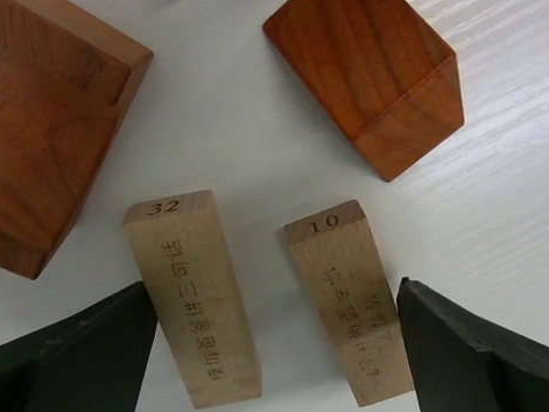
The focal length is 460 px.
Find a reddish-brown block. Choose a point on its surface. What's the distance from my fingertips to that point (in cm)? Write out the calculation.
Where the fingertips would meet: at (275, 289), depth ~ 14.9 cm
Reddish-brown block: at (367, 69), depth ~ 10.5 cm
Ahead = object depth - fingertip depth = 10.5 - 14.9 = -4.4 cm
Right of the fingertips ~ 2.3 cm
Down from the fingertips ~ -5.6 cm
Straight-line distance = sqrt(ahead**2 + right**2 + down**2) = sqrt((-4.4)**2 + 2.3**2 + (-5.6)**2) = 7.5 cm
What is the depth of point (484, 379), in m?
0.08
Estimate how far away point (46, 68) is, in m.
0.09
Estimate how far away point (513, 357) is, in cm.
8.0
